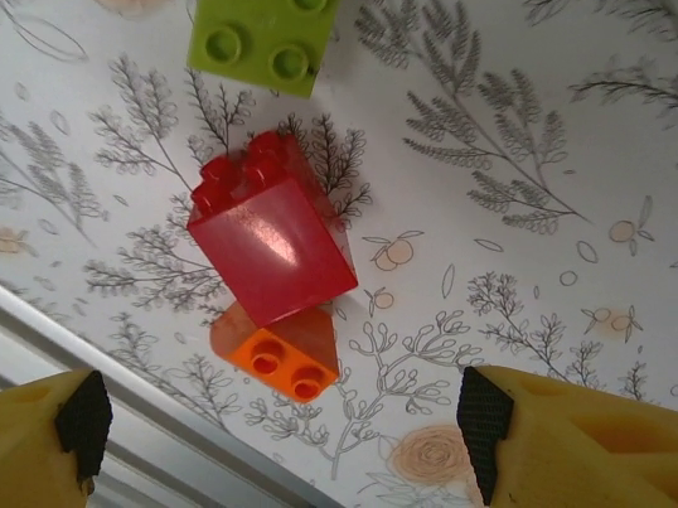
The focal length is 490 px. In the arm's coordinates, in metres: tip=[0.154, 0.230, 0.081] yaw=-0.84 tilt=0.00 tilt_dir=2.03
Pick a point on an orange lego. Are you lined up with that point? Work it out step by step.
Orange lego: pixel (281, 361)
Spot straight below the gripper: (282, 274)
Gap right in the picture ≈ 0.000 m
Gap up in the picture ≈ -0.033 m
Picture right, in the arm's axes = (cos(yaw), sin(yaw)) = (cos(-0.84), sin(-0.84)) = (0.667, -0.745)
Picture up, in the arm's axes = (-sin(yaw), cos(yaw)) = (0.745, 0.667)
Move = gap right × picture right + gap up × picture up = 0.000 × (0.667, -0.745) + (-0.033) × (0.745, 0.667) = (-0.025, -0.022) m
Target = tip + move = (0.154, 0.230) + (-0.025, -0.022) = (0.129, 0.208) m
Length of the move = √((-0.025)² + (-0.022)²) = 0.033 m
Lined up (within 0.02 m)? 0.033 ≥ 0.02, so no
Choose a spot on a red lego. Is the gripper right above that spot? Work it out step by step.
Red lego: pixel (272, 236)
Spot straight below the gripper: (282, 274)
Gap right in the picture ≈ -0.002 m
Gap up in the picture ≈ 0.011 m
Picture right, in the arm's axes = (cos(yaw), sin(yaw)) = (cos(-0.84), sin(-0.84)) = (0.667, -0.745)
Picture up, in the arm's axes = (-sin(yaw), cos(yaw)) = (0.745, 0.667)
Move = gap right × picture right + gap up × picture up = -0.002 × (0.667, -0.745) + 0.011 × (0.745, 0.667) = (0.007, 0.009) m
Target = tip + move = (0.154, 0.230) + (0.007, 0.009) = (0.161, 0.239) m
Length of the move = √(0.007² + 0.009²) = 0.011 m
Lined up (within 0.02 m)? 0.011 < 0.02, so yes
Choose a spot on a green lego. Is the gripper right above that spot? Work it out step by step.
Green lego: pixel (265, 15)
Spot straight below the gripper: (282, 274)
Gap right in the picture ≈ -0.002 m
Gap up in the picture ≈ 0.064 m
Picture right, in the arm's axes = (cos(yaw), sin(yaw)) = (cos(-0.84), sin(-0.84)) = (0.667, -0.745)
Picture up, in the arm's axes = (-sin(yaw), cos(yaw)) = (0.745, 0.667)
Move = gap right × picture right + gap up × picture up = -0.002 × (0.667, -0.745) + 0.064 × (0.745, 0.667) = (0.046, 0.044) m
Target = tip + move = (0.154, 0.230) + (0.046, 0.044) = (0.200, 0.274) m
Length of the move = √(0.046² + 0.044²) = 0.064 m
Lined up (within 0.02 m)? 0.064 ≥ 0.02, so no
